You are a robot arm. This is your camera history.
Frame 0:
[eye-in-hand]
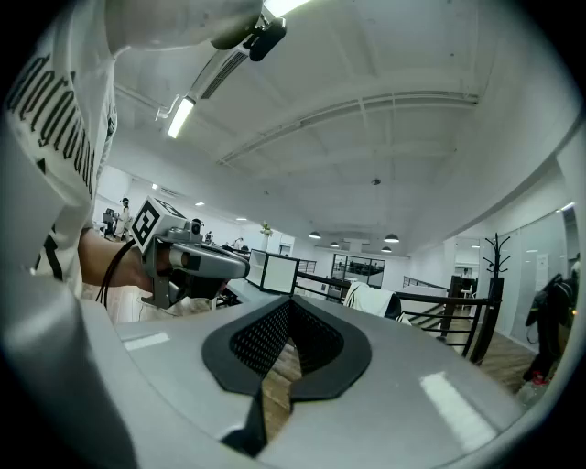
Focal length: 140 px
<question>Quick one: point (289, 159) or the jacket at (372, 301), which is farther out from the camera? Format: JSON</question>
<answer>{"estimate": "point (289, 159)"}</answer>
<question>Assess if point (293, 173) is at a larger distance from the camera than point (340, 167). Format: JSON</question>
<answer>{"estimate": true}</answer>
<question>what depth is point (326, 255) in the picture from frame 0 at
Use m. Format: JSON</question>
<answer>{"estimate_m": 7.24}</answer>
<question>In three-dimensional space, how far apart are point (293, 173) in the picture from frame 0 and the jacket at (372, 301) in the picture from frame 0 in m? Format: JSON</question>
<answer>{"estimate_m": 4.07}</answer>
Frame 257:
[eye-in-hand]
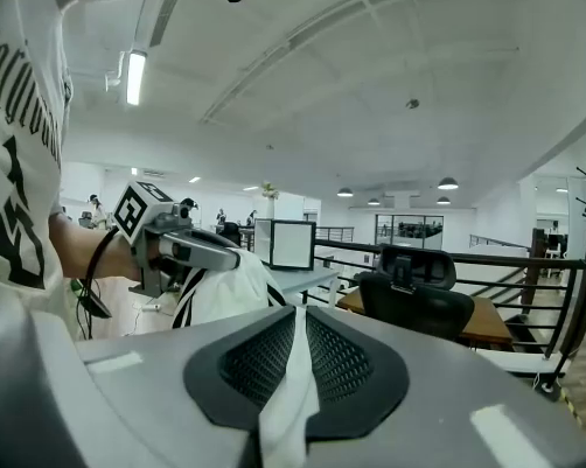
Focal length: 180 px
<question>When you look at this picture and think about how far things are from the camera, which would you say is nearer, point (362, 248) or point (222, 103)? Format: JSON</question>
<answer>{"estimate": "point (362, 248)"}</answer>
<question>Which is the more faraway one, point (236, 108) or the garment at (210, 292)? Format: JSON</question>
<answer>{"estimate": "point (236, 108)"}</answer>
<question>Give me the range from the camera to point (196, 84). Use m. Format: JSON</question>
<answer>{"estimate_m": 2.30}</answer>
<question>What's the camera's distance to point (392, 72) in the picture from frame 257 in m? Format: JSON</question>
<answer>{"estimate_m": 1.92}</answer>
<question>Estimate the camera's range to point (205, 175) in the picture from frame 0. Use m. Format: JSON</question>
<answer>{"estimate_m": 3.93}</answer>
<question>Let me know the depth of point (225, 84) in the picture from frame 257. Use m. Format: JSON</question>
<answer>{"estimate_m": 2.35}</answer>
